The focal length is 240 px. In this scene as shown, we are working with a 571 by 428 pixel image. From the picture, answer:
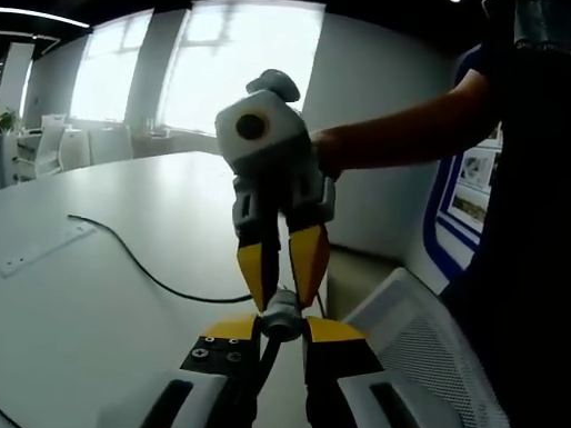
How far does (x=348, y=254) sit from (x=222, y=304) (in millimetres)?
2374

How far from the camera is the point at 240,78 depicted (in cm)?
232.1

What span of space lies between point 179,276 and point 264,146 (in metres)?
0.34

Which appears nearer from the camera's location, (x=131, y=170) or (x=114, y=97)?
(x=131, y=170)

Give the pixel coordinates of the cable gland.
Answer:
(279, 317)

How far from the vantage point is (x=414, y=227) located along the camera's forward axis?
2.25 meters

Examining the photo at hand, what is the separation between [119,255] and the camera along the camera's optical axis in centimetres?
40.7

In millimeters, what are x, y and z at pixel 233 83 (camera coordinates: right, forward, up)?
(-586, 2354, 1488)

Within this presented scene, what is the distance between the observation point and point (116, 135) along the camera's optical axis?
57.61 inches

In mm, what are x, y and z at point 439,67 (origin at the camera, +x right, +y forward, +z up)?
(1582, 1665, 1487)

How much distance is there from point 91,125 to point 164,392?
463.8 centimetres

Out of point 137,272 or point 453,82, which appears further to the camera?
point 453,82

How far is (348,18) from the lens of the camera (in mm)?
1769

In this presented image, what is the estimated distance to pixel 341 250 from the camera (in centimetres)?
263.1

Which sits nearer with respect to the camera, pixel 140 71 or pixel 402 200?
pixel 402 200

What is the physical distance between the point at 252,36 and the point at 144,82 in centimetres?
170.8

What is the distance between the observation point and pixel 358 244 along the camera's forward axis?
2524 millimetres

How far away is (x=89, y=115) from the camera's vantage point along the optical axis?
294.9 cm
